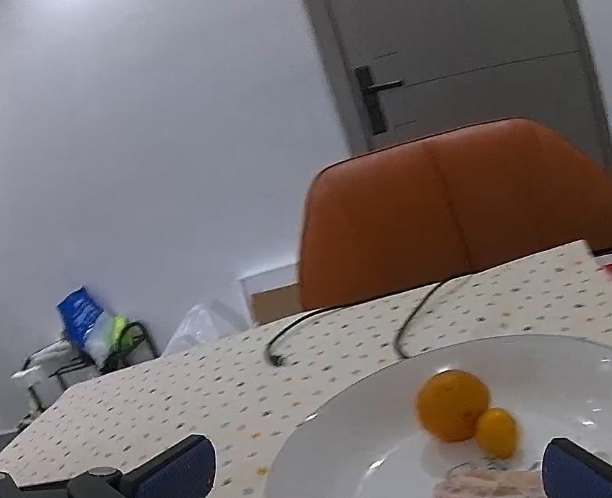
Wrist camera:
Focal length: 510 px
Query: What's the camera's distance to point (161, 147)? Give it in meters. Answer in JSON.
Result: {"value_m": 1.846}
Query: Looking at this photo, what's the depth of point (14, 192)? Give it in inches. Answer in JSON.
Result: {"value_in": 79.5}
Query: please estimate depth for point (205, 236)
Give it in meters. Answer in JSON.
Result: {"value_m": 1.895}
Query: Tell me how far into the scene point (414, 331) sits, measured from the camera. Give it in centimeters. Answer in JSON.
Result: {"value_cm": 45.3}
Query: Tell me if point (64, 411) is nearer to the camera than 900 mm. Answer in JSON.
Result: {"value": true}
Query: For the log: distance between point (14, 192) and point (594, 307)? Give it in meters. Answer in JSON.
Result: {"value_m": 2.277}
